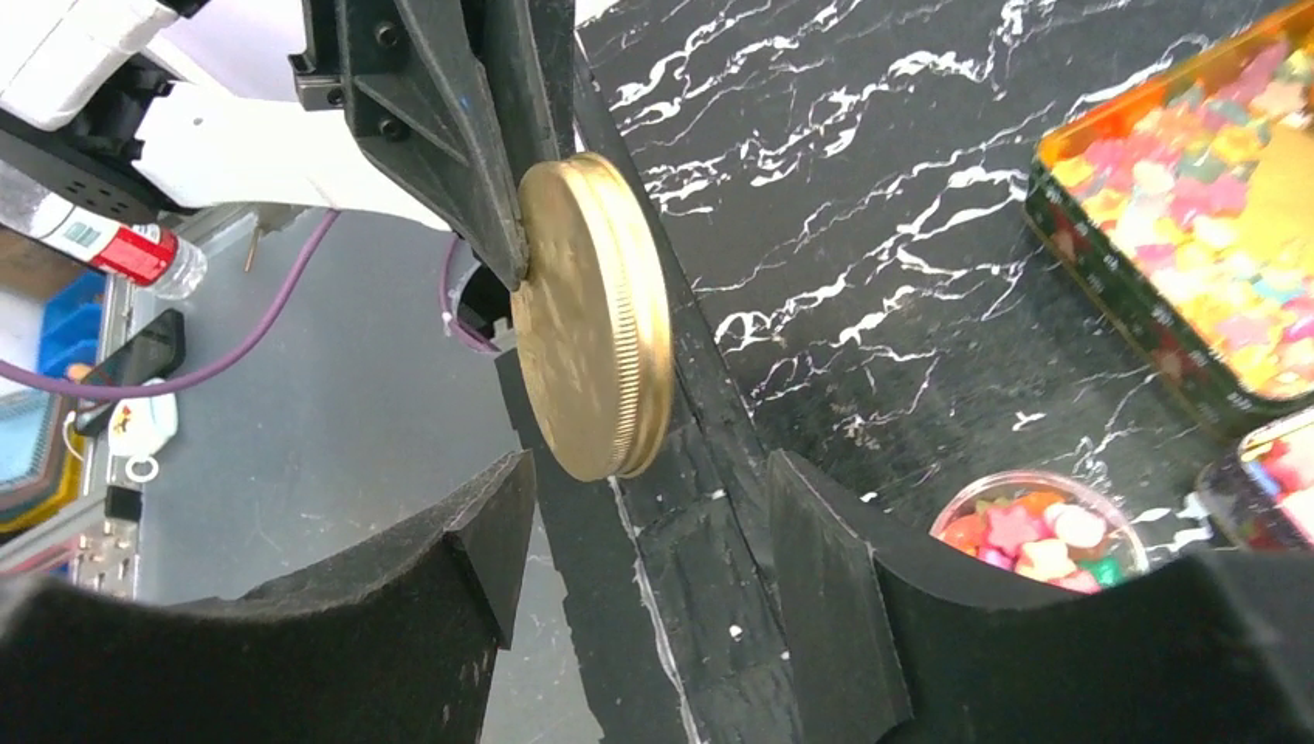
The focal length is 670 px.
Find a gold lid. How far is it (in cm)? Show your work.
Location: (591, 316)
Edge pixels: (565, 161), (617, 473)
Size in the image = sqrt((617 - 565)**2 + (473 - 161)**2) = 316 px
Real size ~ 7.4 cm
Distance = focal length * real size / size in the image = 670 * 7.4 / 316 = 15.7 cm
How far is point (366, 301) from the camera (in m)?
0.591
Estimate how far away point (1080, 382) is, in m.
0.346
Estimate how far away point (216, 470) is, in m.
0.586
